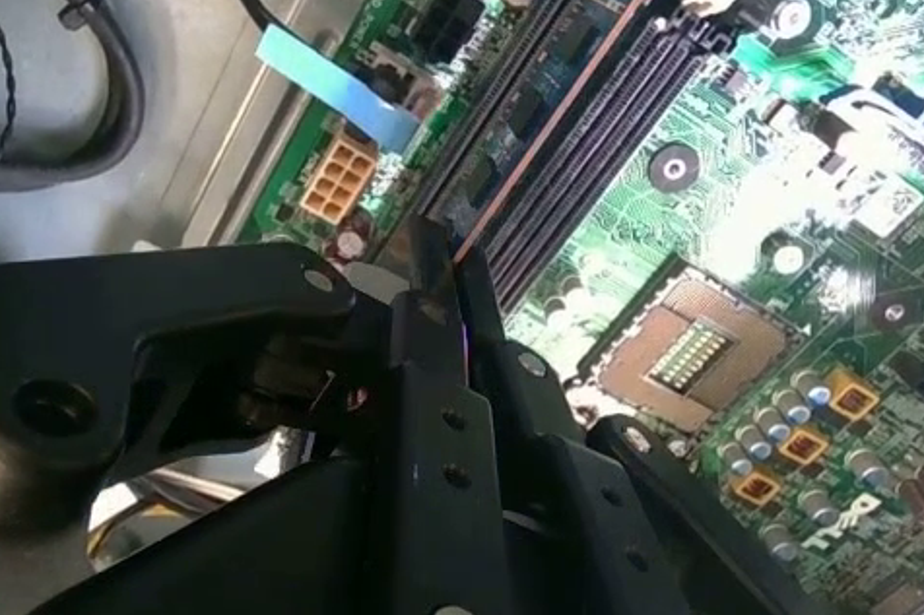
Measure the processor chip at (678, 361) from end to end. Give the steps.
True size ≈ 4.0 cm
Endpoints: (640, 408), (736, 293)
Size in pixels = √((736 - 640)² + (408 - 293)²) = 150 px
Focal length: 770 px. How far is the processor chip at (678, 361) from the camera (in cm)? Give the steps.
Depth = focal length × true size / size in pixels = 770 × 4.0 / 150 = 20.5 cm
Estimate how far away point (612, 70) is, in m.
0.164
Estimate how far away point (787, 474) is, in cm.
22.6
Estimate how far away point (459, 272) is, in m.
0.147
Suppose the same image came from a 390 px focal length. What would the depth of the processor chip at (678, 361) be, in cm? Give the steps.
Depth = focal length × true size / size in pixels = 390 × 4.0 / 150 = 10.4 cm
